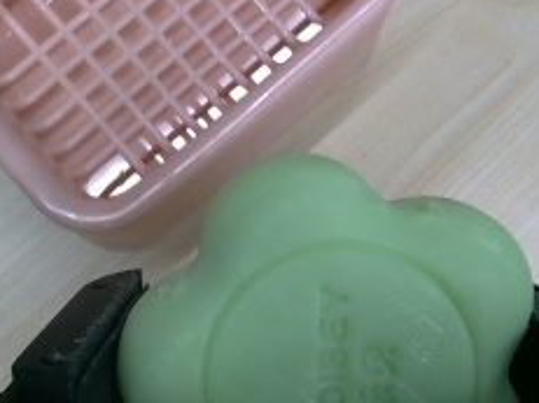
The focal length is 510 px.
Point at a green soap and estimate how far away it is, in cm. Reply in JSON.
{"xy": [316, 348], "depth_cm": 7.1}
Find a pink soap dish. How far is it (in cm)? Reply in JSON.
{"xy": [124, 92], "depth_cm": 15.0}
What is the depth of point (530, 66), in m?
0.170
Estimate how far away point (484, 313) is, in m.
0.072
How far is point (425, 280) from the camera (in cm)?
7.0
